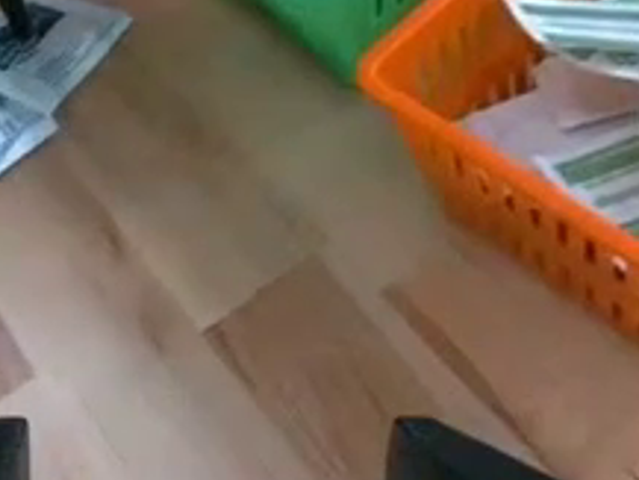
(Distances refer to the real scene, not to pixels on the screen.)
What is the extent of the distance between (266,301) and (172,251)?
3.3 cm

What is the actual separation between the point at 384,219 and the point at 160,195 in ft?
0.219

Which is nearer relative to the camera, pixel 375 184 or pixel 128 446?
pixel 128 446

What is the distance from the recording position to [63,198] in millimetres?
290

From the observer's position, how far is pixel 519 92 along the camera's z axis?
10.85 inches

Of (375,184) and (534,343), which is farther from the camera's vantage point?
(375,184)

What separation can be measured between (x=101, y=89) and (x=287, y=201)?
0.266 feet

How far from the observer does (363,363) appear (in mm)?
249

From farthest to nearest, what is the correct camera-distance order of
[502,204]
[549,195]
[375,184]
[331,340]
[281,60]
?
[281,60], [375,184], [331,340], [502,204], [549,195]

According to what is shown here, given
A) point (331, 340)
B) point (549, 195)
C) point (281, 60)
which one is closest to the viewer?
point (549, 195)

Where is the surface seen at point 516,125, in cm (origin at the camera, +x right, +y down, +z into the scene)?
(4.7, -2.8, 25.2)

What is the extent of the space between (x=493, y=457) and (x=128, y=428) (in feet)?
0.545

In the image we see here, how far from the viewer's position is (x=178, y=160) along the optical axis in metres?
0.292

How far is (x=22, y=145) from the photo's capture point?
0.988 ft

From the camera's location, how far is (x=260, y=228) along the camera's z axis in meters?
0.275

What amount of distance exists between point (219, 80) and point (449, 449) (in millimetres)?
225

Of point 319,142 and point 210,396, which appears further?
point 319,142

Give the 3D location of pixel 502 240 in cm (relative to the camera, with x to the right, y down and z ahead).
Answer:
(4.4, 0.0, 25.4)

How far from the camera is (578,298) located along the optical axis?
24.7cm

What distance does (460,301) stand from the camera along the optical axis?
0.255 meters

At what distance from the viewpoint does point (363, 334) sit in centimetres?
25.4

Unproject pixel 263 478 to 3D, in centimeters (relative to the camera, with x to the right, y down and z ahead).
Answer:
(-1.4, 5.9, 23.5)

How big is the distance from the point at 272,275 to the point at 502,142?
68 millimetres
